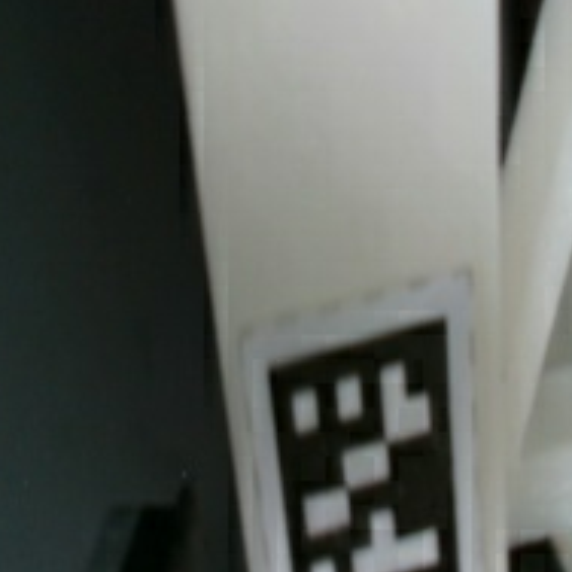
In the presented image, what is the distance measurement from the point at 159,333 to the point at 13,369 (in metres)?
0.056

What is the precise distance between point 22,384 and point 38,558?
45 mm

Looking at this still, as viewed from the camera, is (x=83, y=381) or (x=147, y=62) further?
(x=83, y=381)

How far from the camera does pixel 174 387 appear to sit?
0.623ft

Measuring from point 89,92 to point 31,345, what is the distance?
0.198 feet

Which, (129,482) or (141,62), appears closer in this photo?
(141,62)

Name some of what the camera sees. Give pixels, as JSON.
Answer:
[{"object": "panel tag", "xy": [366, 479]}]

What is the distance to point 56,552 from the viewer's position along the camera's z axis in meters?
0.205

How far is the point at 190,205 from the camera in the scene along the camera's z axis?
0.175 m

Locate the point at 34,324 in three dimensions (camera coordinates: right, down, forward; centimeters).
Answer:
(-9.4, 0.8, 18.5)

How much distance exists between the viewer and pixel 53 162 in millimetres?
173

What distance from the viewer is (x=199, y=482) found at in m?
0.198

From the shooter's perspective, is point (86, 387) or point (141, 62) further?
point (86, 387)

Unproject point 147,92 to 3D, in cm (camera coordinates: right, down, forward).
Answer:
(-4.8, -3.7, 16.8)

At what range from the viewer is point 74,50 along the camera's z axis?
0.165 meters

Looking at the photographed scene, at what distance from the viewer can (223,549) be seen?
0.205m

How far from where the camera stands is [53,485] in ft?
0.652

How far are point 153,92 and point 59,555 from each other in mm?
118
